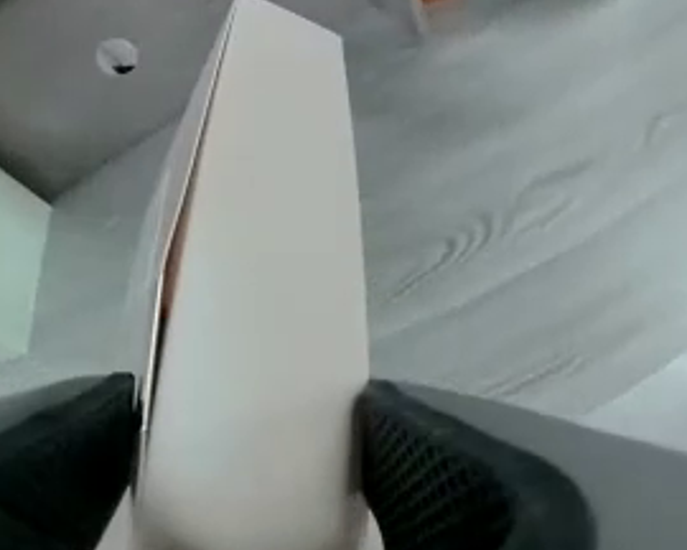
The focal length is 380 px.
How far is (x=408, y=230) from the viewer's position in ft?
0.928

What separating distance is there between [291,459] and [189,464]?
0.072 ft

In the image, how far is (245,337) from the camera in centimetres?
8.6

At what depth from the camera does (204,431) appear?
0.075 meters

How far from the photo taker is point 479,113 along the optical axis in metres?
0.297

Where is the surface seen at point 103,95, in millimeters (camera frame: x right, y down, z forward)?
(-295, -218, 378)

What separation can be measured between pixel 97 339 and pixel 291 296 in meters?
0.339

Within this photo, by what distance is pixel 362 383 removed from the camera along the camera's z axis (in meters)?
0.099

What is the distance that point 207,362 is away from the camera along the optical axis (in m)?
0.080

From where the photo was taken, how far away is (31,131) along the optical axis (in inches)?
14.64

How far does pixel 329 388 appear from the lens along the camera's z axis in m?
0.093

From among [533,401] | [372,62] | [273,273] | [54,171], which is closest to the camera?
[273,273]

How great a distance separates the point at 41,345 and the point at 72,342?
0.190ft

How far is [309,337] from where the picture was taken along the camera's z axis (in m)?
0.094

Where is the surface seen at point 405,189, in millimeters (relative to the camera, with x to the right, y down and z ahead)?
(49, -64, 295)

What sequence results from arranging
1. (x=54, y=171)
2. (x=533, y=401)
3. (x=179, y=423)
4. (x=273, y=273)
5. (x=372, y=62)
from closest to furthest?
(x=179, y=423) < (x=273, y=273) < (x=533, y=401) < (x=372, y=62) < (x=54, y=171)

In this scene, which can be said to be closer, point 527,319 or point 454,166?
point 527,319

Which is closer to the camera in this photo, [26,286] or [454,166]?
[454,166]

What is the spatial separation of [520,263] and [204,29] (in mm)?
399

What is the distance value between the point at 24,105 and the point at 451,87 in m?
0.496

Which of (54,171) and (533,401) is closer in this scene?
(533,401)

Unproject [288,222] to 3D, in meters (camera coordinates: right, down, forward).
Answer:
(-0.014, -0.013, 0.098)
